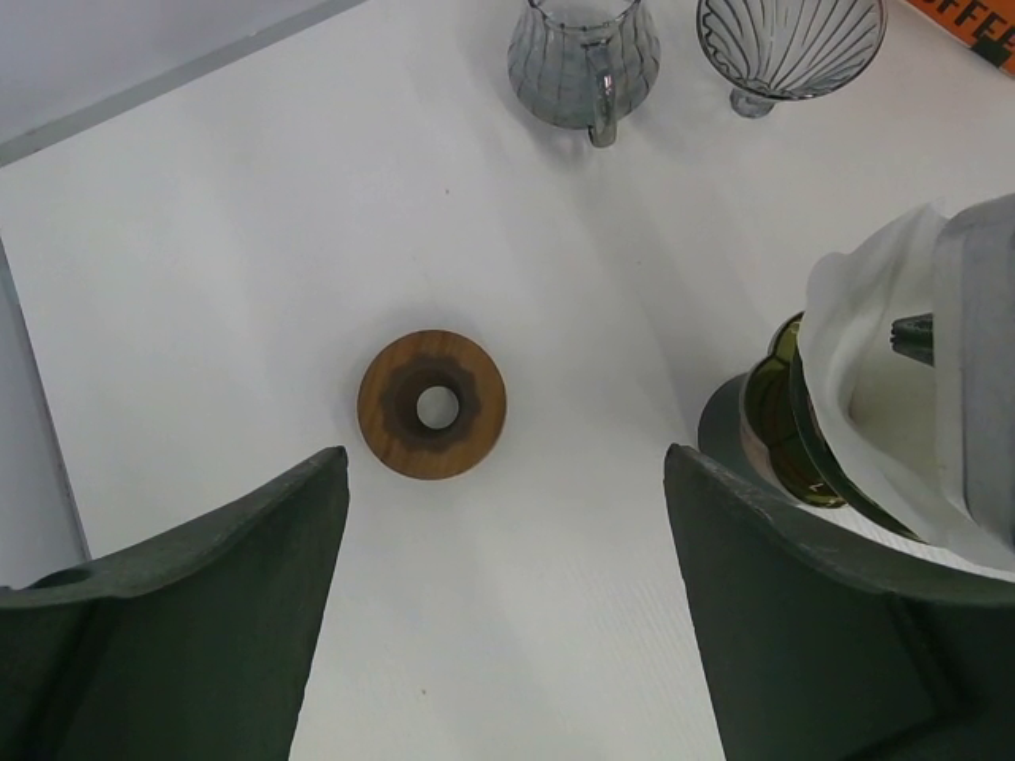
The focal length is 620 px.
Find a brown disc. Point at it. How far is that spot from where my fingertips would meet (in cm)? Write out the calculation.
Where the fingertips would meet: pixel (505, 459), depth ≈ 14.9 cm
Brown disc: pixel (424, 360), depth ≈ 41.4 cm
Forward = object depth - fingertip depth = 41.4 - 14.9 = 26.5 cm
Right of the fingertips ≈ -5.7 cm
Down from the fingertips ≈ -3.4 cm
Total distance = √(forward² + right² + down²) = √(26.5² + (-5.7)² + (-3.4)²) = 27.3 cm
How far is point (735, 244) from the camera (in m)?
0.433
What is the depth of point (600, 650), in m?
0.398
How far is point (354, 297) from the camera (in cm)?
45.2
